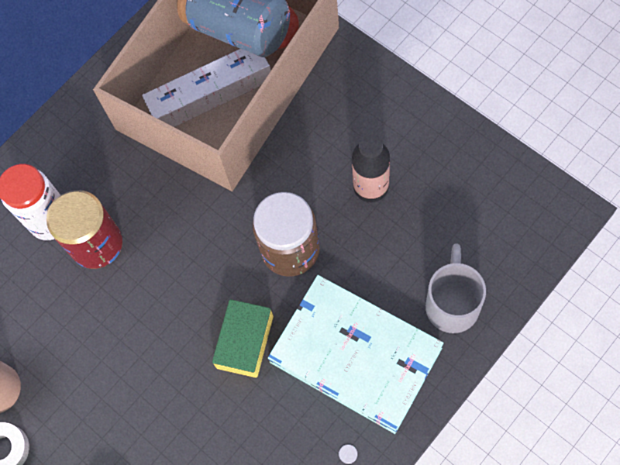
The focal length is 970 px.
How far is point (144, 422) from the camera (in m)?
1.246
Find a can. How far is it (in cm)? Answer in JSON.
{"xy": [84, 229], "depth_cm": 122.5}
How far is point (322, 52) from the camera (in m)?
1.418
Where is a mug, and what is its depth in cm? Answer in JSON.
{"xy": [455, 295], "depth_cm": 127.5}
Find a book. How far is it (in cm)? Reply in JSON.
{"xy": [356, 353], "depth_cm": 123.0}
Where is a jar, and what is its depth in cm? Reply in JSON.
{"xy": [286, 234], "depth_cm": 119.8}
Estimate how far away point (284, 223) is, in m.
1.203
